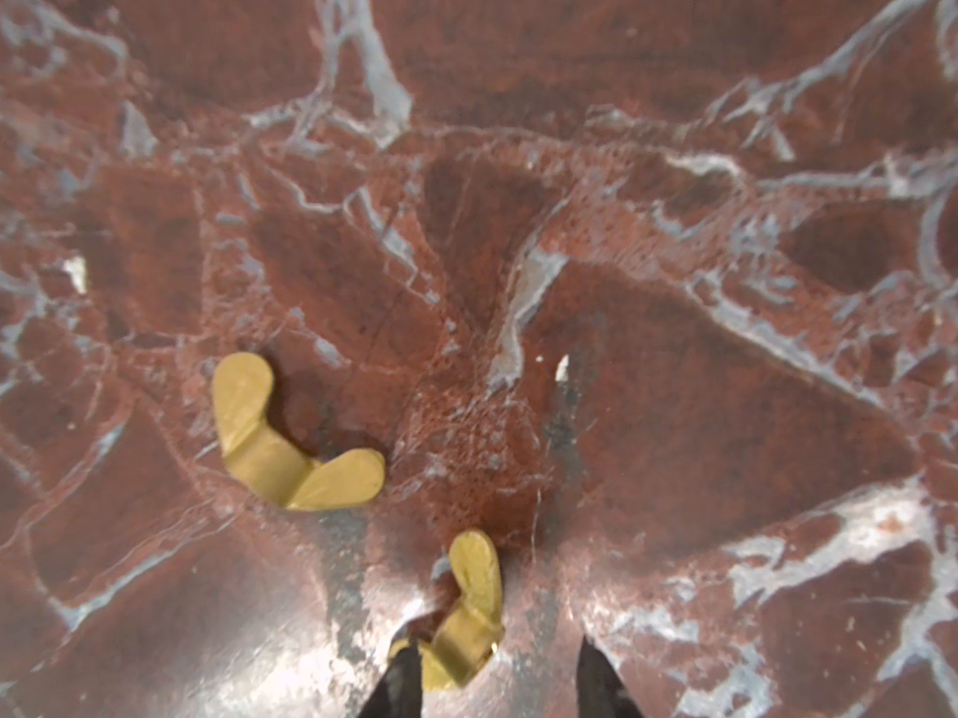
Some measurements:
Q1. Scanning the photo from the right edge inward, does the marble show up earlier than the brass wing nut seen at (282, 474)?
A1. yes

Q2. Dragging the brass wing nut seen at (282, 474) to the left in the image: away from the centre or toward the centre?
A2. away from the centre

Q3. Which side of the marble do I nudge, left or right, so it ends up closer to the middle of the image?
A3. right

